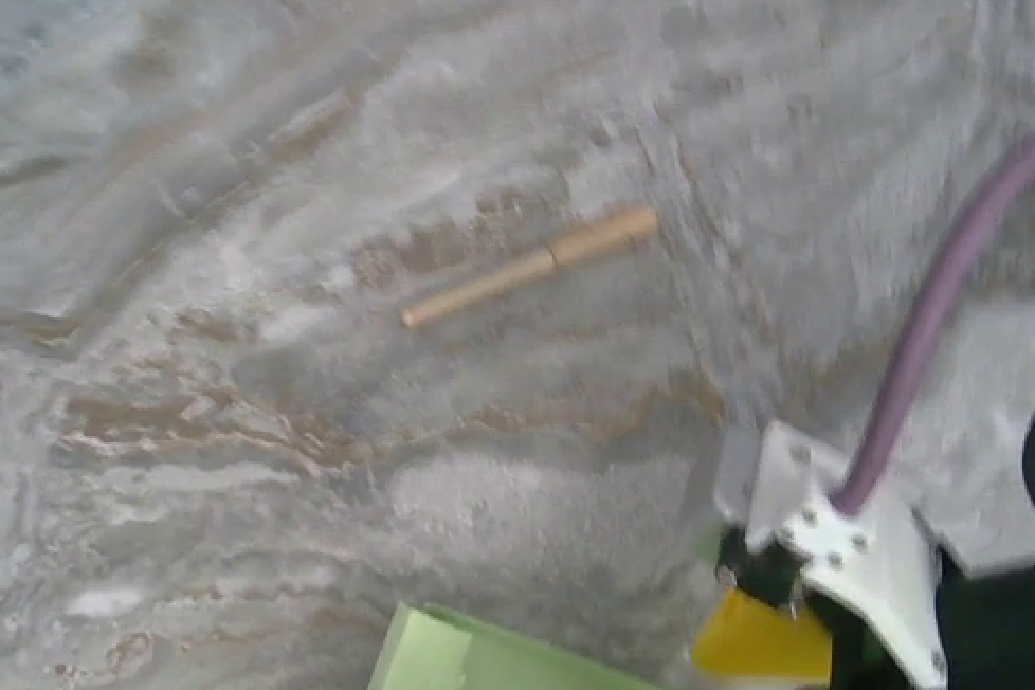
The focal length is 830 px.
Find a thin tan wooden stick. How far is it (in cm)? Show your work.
Pixel: (614, 231)
Endpoints: (402, 314), (656, 214)
Span in pixels = √((656 - 402)² + (314 - 214)²) = 273 px
Real span ≈ 14.2 cm
Distance from the camera = focal length · real span / span in pixels = 830 · 14.2 / 273 = 43.2 cm
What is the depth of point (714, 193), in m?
0.431
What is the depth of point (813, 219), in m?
0.428
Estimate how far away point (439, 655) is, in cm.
35.3
